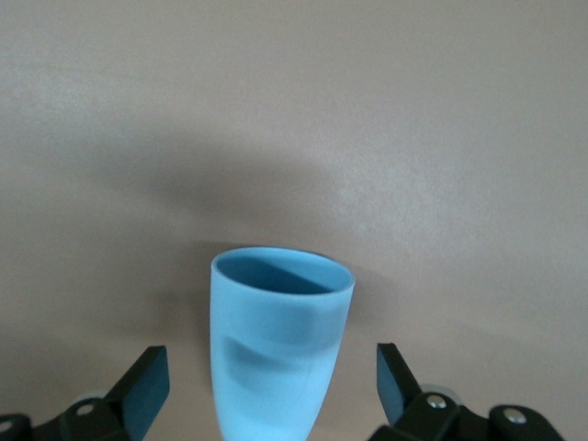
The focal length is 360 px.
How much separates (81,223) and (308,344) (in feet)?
0.551

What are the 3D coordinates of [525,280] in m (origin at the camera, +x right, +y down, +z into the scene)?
(0.150, 0.038, 0.231)

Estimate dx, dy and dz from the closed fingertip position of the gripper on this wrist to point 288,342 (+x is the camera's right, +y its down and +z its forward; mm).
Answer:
(7, -2, 6)

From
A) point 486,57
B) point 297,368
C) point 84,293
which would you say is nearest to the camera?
point 297,368

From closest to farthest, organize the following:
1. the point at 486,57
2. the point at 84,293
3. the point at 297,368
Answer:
the point at 297,368 → the point at 486,57 → the point at 84,293

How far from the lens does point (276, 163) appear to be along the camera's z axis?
0.738 feet

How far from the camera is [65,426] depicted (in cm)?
9.7

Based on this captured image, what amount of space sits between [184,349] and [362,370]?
4.78 inches

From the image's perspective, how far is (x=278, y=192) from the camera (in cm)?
22.7

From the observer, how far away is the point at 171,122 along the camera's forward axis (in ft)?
0.732

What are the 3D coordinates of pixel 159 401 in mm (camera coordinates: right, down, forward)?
(-54, 71, 140)

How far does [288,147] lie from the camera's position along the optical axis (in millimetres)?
224

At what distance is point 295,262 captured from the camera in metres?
0.229

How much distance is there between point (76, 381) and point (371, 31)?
0.302 meters

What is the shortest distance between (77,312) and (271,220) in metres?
0.146

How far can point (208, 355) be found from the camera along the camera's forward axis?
0.788ft

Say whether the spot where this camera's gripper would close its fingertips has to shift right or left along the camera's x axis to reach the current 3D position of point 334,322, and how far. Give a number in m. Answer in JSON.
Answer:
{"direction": "right", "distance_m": 0.030}

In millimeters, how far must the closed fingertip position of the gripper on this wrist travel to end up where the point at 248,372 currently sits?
23

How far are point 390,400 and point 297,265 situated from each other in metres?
0.114

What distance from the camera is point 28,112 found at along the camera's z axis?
223 mm

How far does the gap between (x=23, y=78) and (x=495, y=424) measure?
29.6 cm

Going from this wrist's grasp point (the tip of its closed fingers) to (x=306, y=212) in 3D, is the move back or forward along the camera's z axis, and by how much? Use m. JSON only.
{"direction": "forward", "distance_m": 0.064}

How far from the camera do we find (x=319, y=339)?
17.5 centimetres

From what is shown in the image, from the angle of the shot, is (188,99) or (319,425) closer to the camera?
(188,99)

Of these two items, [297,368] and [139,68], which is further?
[139,68]

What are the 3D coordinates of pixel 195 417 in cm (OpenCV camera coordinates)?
(-7.0, 13.6, 24.5)
